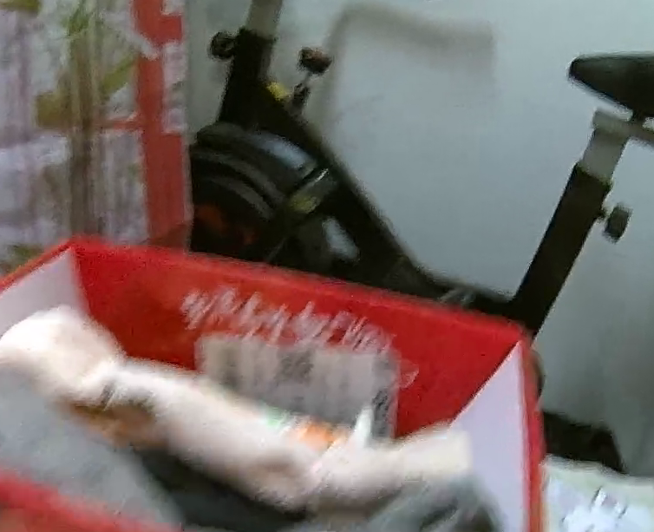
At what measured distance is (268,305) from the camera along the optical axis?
0.399 metres

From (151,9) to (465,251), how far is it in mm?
741

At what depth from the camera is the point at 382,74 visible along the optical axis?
127.7cm

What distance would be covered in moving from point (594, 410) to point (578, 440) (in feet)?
0.301

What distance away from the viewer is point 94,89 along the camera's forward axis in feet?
2.805

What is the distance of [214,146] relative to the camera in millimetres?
1140

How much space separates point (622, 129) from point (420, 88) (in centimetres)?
48.9

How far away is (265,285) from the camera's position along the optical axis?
0.396m

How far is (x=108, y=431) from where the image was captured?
1.004 feet

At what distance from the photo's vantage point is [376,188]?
1342 mm

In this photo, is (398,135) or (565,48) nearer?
(565,48)

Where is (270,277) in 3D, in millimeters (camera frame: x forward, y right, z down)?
(394, -34, 7)

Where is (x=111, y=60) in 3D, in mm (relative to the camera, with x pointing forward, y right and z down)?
(867, -289, -305)

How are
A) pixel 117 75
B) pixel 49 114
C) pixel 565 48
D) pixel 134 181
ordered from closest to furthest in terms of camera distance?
pixel 49 114 → pixel 117 75 → pixel 134 181 → pixel 565 48

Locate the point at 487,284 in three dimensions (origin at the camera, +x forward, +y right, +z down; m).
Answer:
(1.289, 0.327, 0.026)

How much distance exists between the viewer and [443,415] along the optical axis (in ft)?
1.283

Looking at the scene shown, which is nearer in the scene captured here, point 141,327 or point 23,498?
point 23,498

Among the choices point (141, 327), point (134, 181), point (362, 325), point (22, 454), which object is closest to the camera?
point (22, 454)

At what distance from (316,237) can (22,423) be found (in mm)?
878

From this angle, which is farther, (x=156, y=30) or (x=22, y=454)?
(x=156, y=30)

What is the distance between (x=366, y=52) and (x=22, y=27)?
73.3 cm

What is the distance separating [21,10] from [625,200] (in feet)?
3.385

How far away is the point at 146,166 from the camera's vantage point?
98.0 cm
